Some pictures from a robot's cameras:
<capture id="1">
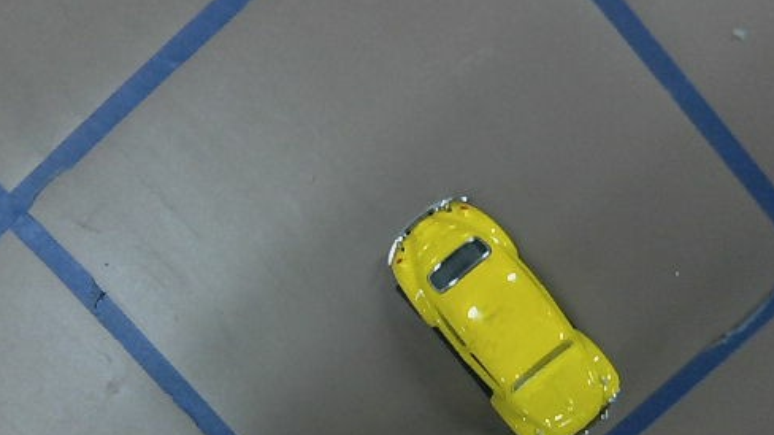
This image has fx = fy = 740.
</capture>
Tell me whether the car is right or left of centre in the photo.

right

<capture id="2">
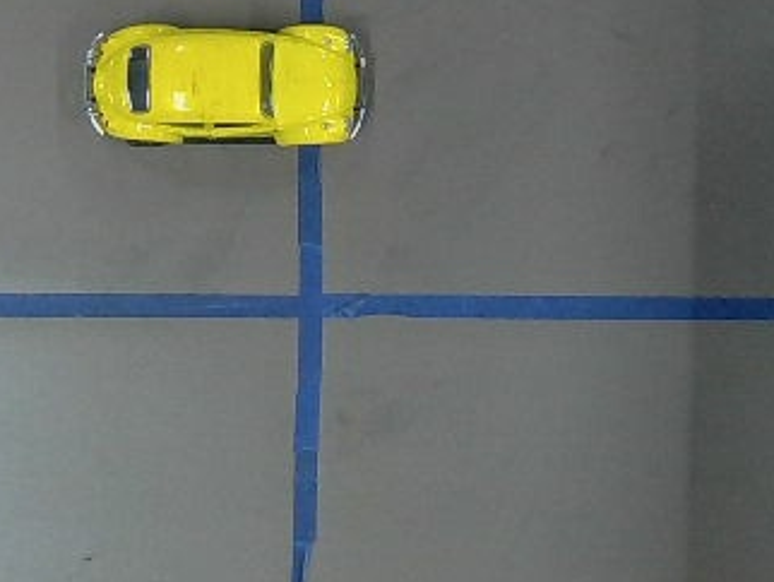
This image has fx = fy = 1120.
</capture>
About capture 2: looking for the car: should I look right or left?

left

